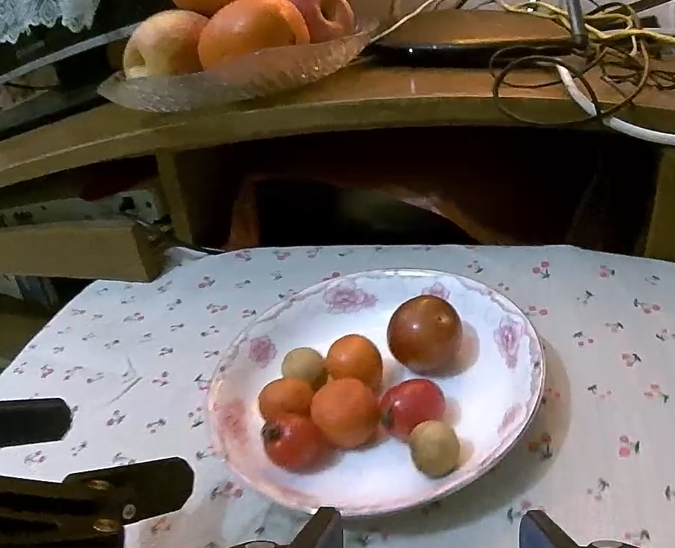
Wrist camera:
The z-distance from the camera to the floral plate seen at <520, 340> is 0.278 m.
In this image, the depth of the cherry-print cloth seen at <653, 400> is roughly 0.257 m.
Out of the wooden shelf seen at <430, 110> and the spot at <568, 433>, closest to the camera is the spot at <568, 433>.
The straight-line distance between the floral plate seen at <520, 340> and the spot at <144, 330> is 0.282 m.
The z-distance from the camera to the spot at <431, 3> is 0.562 m.
The estimated depth of the spot at <149, 447> from the camera is 0.308 m.
